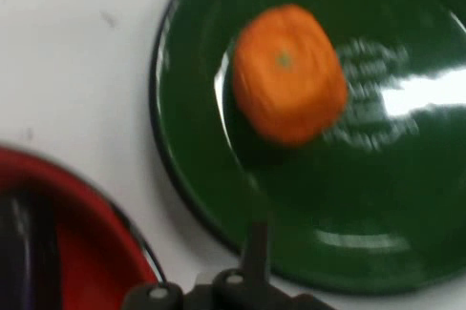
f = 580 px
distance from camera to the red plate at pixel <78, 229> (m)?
0.29 m.
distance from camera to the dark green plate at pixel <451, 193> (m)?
0.31 m.
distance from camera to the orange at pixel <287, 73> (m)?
0.29 m.
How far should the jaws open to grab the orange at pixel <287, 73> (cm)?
6 cm.
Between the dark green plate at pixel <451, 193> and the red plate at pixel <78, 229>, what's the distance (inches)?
8 in.
